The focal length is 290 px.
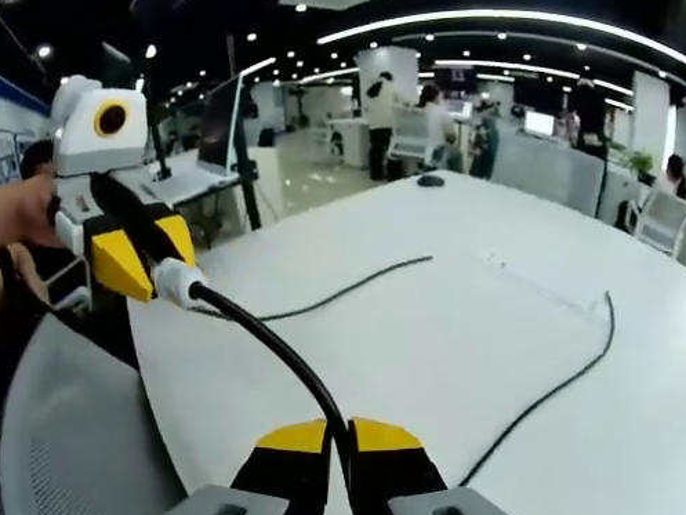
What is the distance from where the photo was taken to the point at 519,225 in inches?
26.31

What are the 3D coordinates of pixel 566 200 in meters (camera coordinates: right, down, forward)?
(0.820, -0.223, 0.826)

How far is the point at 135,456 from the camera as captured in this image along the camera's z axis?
0.198 m

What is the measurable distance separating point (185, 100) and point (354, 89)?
3.287 m

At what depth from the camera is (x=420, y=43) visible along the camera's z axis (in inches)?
178.83

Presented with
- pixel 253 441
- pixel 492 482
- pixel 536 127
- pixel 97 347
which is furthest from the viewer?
pixel 536 127

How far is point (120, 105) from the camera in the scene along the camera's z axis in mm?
139

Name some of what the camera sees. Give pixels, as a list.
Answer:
- cable [276,341]

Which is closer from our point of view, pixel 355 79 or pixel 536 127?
pixel 536 127

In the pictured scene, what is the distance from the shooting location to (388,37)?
441.1 centimetres

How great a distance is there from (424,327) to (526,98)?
11.526ft

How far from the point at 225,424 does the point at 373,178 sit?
3.724 m

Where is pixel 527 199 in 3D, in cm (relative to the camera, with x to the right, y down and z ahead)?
(64.7, -21.3, 86.2)

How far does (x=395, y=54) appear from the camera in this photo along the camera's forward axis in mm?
4635

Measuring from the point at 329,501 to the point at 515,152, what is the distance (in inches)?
46.97

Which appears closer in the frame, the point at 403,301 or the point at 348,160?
the point at 403,301

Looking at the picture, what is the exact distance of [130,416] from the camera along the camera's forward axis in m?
0.242

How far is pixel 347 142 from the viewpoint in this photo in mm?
4158
